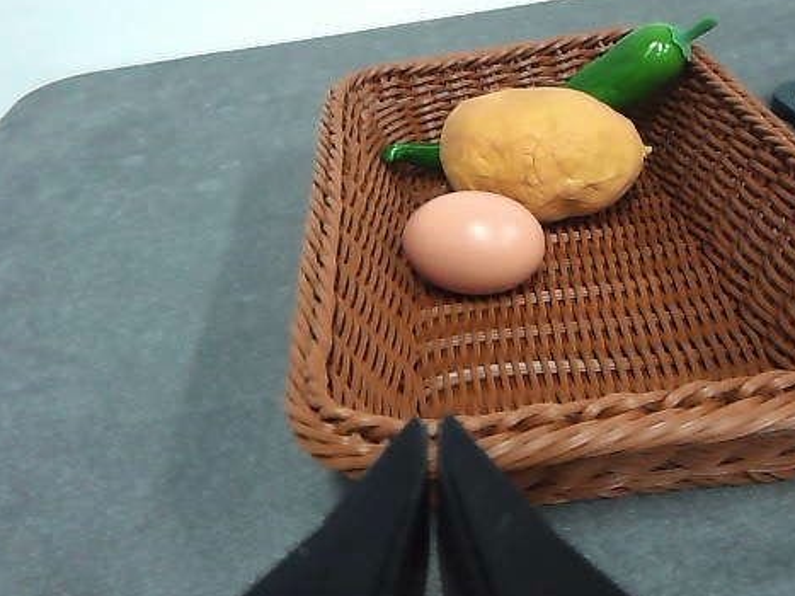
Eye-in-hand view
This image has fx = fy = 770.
> Turning the photo upside down by spinning it 180 degrees, on which side would the wicker basket at <608, 433> appear, left or right? Format: JSON
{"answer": "left"}
> After turning the printed photo 180 degrees, which side of the green pepper at <625, 65> is the egg at <472, 242> on, left or right? Format: JSON
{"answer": "right"}
> In a mirrored copy of this image, which would be further left, the egg at <472, 242> or the green pepper at <625, 65>? Format: JSON
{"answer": "the green pepper"}
